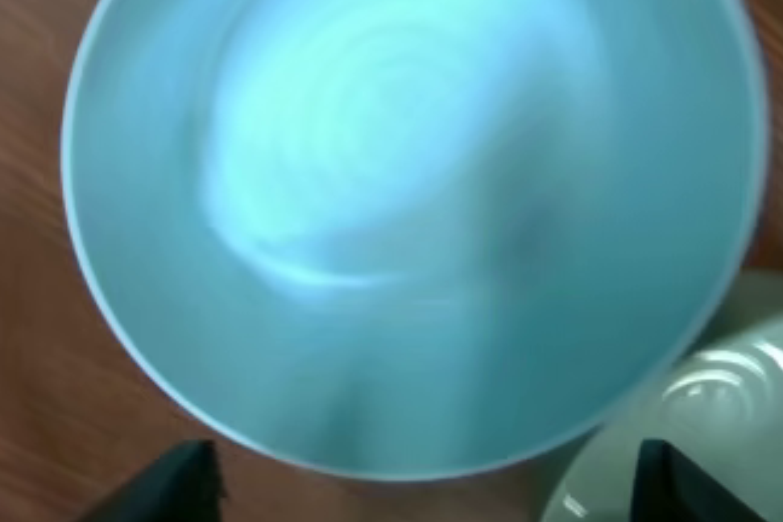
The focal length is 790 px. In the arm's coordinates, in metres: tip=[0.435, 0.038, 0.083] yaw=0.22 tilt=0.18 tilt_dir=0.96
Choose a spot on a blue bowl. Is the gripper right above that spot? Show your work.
Blue bowl: pixel (416, 141)
Spot straight below the gripper: (375, 212)
Offset right in the image ≈ 0.009 m
Offset up in the image ≈ 0.017 m
Image right, in the arm's axes = (cos(yaw), sin(yaw)) = (cos(0.22), sin(0.22)) = (0.976, 0.218)
Image up, in the arm's axes = (-sin(yaw), cos(yaw)) = (-0.218, 0.976)
Move = offset right × image right + offset up × image up = 0.009 × (0.976, 0.218) + 0.017 × (-0.218, 0.976) = (0.005, 0.019) m
Target = tip + move = (0.435, 0.038) + (0.005, 0.019) = (0.440, 0.057) m
Length of the move = √(0.005² + 0.019²) = 0.01965 m
Lined up (within 0.02 m)? 0.01965 < 0.02, so yes
